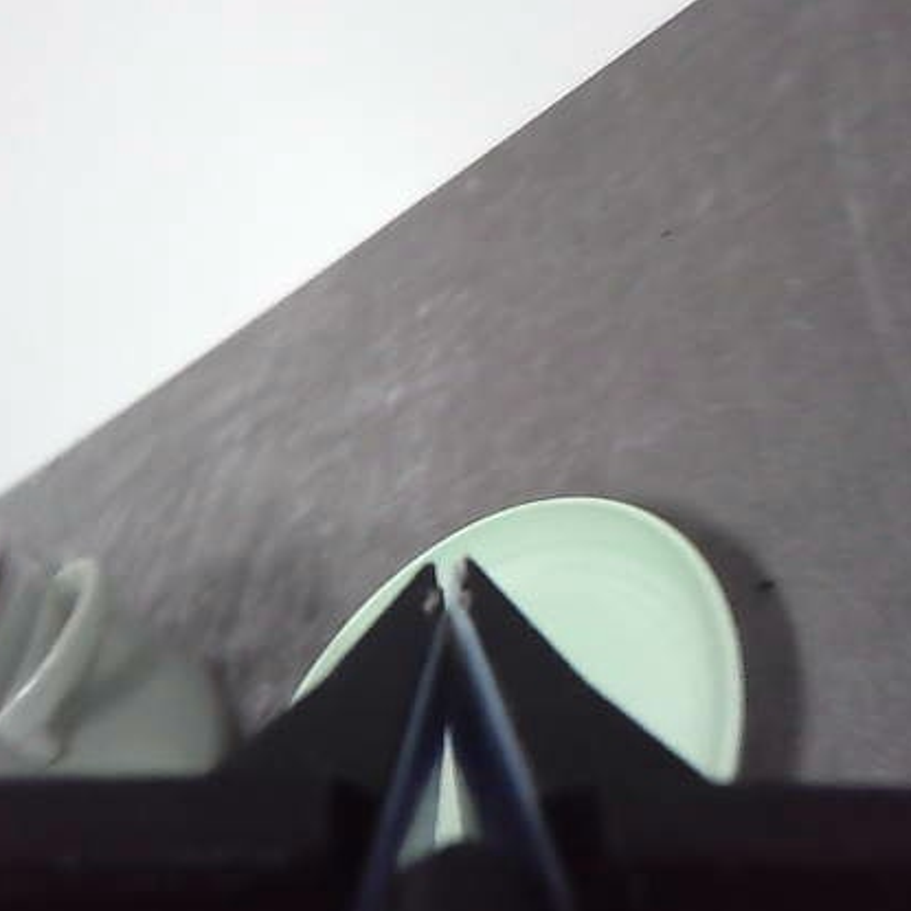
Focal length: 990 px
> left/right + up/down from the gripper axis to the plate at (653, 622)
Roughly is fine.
Right by 3 in, down by 5 in.
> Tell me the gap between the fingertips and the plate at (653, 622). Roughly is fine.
8 in.
